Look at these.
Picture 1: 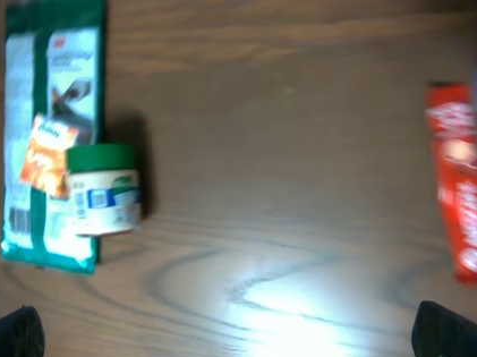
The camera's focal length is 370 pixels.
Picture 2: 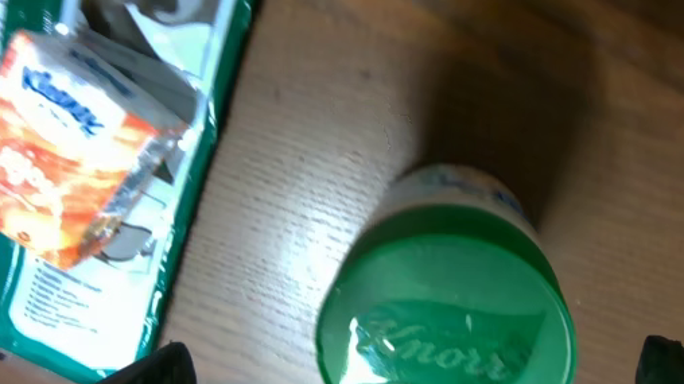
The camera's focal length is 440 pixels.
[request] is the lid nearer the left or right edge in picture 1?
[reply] left
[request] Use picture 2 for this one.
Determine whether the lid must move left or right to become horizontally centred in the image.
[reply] left
